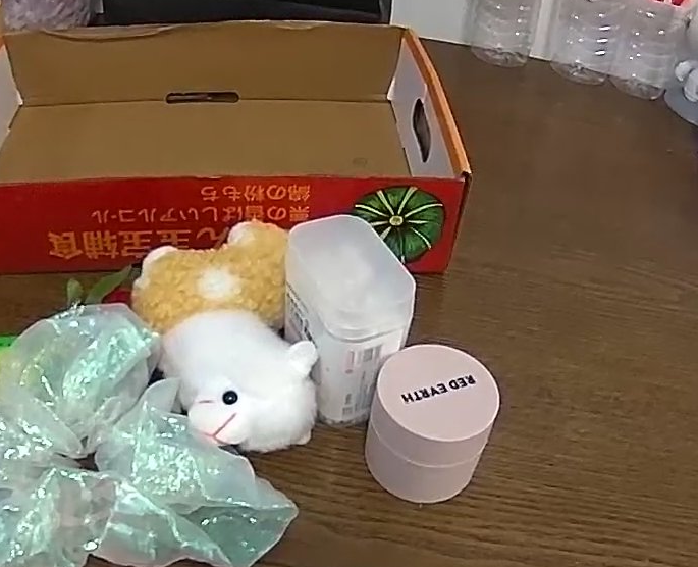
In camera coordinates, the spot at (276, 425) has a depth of 32.8 centimetres.
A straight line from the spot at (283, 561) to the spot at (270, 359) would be 9.0 centimetres long.
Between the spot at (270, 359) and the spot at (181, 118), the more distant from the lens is the spot at (181, 118).
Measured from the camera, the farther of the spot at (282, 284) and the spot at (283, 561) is the spot at (282, 284).
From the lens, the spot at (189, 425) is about 31.6 centimetres away.
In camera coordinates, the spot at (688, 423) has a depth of 40.0 centimetres.
